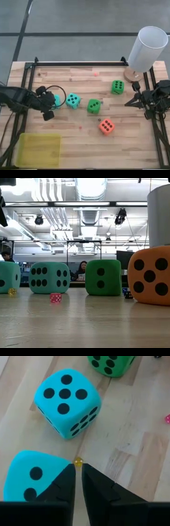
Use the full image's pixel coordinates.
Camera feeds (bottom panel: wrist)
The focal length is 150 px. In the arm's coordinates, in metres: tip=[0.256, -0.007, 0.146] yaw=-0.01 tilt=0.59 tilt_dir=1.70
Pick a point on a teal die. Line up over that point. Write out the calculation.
Teal die: at (30, 479)
Going straight down, the gripper lands at: (80, 474)
Offset right in the picture: about -0.062 m
Offset up in the picture: about -0.008 m
Picture right, in the arm's axes = (cos(yaw), sin(yaw)) = (cos(-0.01), sin(-0.01)) = (1.000, -0.010)
Picture up, in the arm's axes = (-sin(yaw), cos(yaw)) = (0.010, 1.000)
Move = offset right * picture right + offset up * picture up = -0.062 * (1.000, -0.010) + (-0.008) * (0.010, 1.000) = (-0.062, -0.007) m
Target = tip + move = (0.256, -0.007) + (-0.062, -0.007) = (0.194, -0.014) m
Distance to move = sqrt((-0.062)^2 + (-0.007)^2) = 0.062 m
Lined up already (within 0.02 m)? 0.062 >= 0.02, so no
